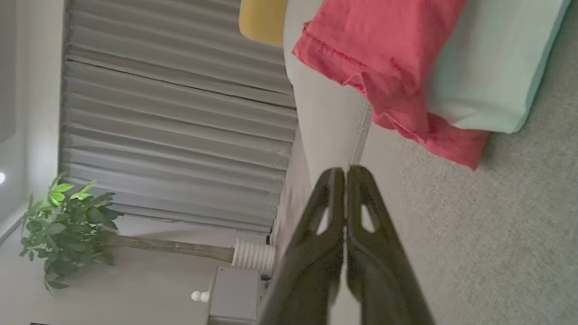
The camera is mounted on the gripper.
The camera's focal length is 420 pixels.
1. Please tell me the depth of the plant located at (65, 228) as seen from the camera.
3.30 metres
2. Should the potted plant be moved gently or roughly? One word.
Gently
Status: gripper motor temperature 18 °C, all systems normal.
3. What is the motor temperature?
18 °C
4. What's the camera's distance to the point at (17, 305)?
3.08 metres
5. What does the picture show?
A sideways view of a room with folded fabric on a grey sofa-like surface, closed window blinds, a potted plant and a dark gripper in front.
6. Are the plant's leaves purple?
No, they're green.
